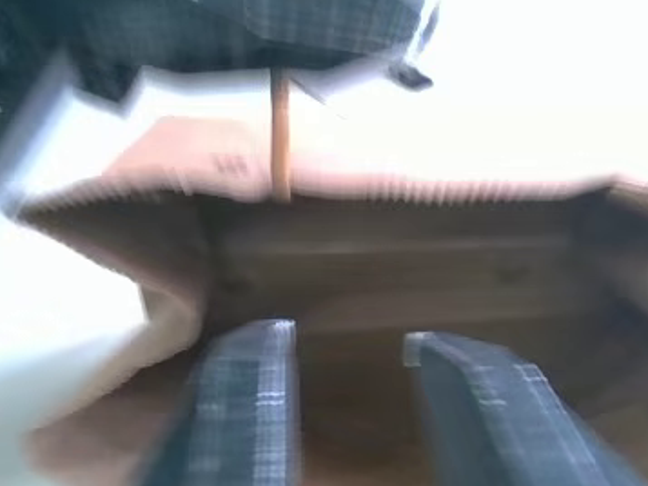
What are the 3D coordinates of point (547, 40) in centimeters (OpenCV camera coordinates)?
(14.9, -13.5, 48.7)

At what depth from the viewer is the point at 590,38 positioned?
1.585ft

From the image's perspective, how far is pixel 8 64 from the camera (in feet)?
0.445

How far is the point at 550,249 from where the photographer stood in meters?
0.220

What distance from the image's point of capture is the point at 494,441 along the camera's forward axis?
6.7 cm

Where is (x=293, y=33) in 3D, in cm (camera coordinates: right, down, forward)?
(-0.5, -3.6, 12.5)

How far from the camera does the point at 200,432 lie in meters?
0.066

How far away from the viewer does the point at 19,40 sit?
134 millimetres

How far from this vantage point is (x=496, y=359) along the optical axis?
0.081 metres

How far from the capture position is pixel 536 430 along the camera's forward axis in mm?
69

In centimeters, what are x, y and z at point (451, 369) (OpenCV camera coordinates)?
(1.4, 1.4, 8.1)

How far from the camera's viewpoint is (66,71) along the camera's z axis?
0.455 feet
